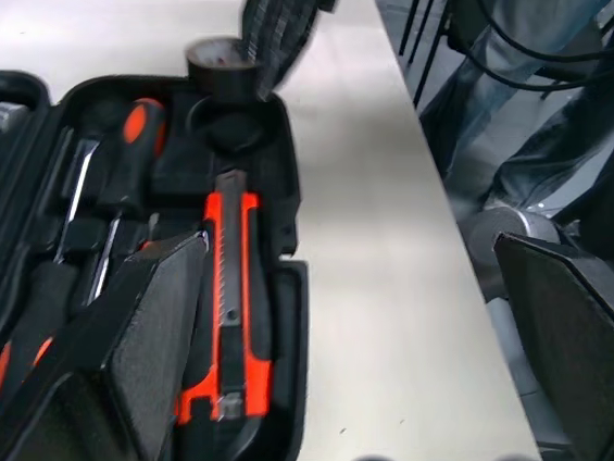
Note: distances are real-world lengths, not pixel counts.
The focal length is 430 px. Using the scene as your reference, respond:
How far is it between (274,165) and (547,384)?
0.202 meters

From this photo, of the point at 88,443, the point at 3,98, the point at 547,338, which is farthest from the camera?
the point at 3,98

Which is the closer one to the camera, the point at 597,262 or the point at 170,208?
the point at 597,262

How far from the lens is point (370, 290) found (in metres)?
0.240

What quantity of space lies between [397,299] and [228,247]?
96 mm

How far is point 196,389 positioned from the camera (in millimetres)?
185

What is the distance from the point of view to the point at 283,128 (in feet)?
0.893

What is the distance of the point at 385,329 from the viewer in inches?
8.98

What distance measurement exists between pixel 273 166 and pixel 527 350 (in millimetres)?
193

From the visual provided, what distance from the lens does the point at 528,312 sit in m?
0.089

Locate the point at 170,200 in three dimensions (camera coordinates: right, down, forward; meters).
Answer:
(-0.077, -0.017, 0.243)

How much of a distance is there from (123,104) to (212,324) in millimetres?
166

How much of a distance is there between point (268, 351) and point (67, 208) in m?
0.133

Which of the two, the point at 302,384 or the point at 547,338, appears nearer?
the point at 547,338

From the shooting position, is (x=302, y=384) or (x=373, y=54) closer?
(x=302, y=384)

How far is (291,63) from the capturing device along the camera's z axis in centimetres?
24.3

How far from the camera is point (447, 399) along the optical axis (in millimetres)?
210

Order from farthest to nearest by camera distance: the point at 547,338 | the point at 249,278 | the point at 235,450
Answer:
the point at 249,278 > the point at 235,450 > the point at 547,338

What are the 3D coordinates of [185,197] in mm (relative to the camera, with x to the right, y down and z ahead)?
(-68, -19, 243)

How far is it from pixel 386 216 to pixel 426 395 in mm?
108

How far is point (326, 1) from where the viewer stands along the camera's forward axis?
0.213 m

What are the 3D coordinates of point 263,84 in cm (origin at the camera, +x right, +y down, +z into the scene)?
(-2.6, -8.6, 25.4)

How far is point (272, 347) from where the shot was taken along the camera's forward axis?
0.653 feet
